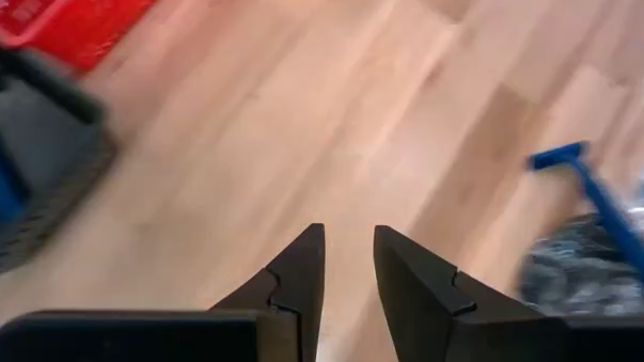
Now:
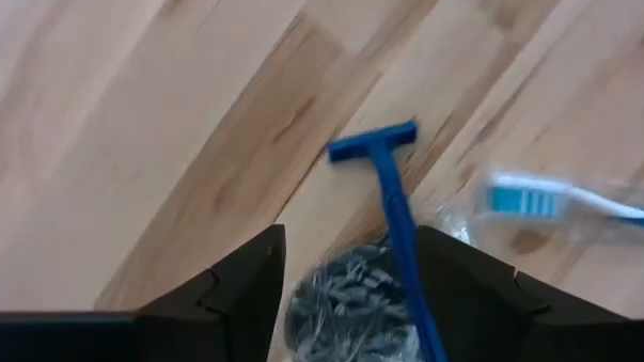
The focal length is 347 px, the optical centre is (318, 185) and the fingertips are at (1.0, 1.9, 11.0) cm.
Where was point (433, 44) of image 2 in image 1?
[578, 97]
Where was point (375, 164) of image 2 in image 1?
[571, 166]
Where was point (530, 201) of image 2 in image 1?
out of view
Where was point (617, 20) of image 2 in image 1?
out of view
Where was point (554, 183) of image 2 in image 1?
out of view
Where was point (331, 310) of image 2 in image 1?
[562, 269]
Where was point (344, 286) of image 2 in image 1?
[566, 252]
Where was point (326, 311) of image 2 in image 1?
[559, 270]
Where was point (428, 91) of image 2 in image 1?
[582, 125]
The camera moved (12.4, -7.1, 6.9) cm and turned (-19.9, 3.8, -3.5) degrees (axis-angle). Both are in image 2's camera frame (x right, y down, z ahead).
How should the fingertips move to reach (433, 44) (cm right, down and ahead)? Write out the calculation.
Same point in image 1: (578, 97)
Lens distortion: small
Without the rotation = (578, 97) rotated by (19.9, -3.8, 3.5) degrees = (589, -23)
Disparity in x = 589 - 433 = 156 px
Pixels from centre = 589 - 318 = 271 px
Depth = (focal length · move right - pixels from centre · move ahead) / disparity = (347 · 12.4 - 271 · 6.9) / 156 = (4302.8 - 1869.9) / 156 = 2432.9 / 156 = 15.6 cm
Right of the camera = (x - centre x) · depth / focal length = (433 - 318) · 15.6 / 347 = 5.2 cm
Down from the camera = (y - centre y) · depth / focal length = (44 - 185) · 15.6 / 347 = -6.3 cm
From the fingertips = (right, down, depth) - fingertips = (5.2, -6.3, 15.6) - (1.0, 1.9, 11.0) = (4.2, -8.2, 4.6) cm
Between the fingers? no
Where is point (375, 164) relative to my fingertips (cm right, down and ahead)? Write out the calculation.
Same point in image 1: (571, 166)
Lens distortion: small
Without the rotation = (571, 166) rotated by (19.9, -3.8, 3.5) degrees = (559, 58)
Disparity in x = 559 - 375 = 184 px
Pixels from centre = 559 - 318 = 241 px
Depth = (focal length · move right - pixels from centre · move ahead) / disparity = (347 · 12.4 - 241 · 6.9) / 184 = (4302.8 - 1662.9) / 184 = 2639.9 / 184 = 14.3 cm
Right of the camera = (x - centre x) · depth / focal length = (375 - 318) · 14.3 / 347 = 2.3 cm
Down from the camera = (y - centre y) · depth / focal length = (164 - 185) · 14.3 / 347 = -0.9 cm
From the fingertips = (right, down, depth) - fingertips = (2.3, -0.9, 14.3) - (1.0, 1.9, 11.0) = (1.3, -2.8, 3.3) cm
Between the fingers? no
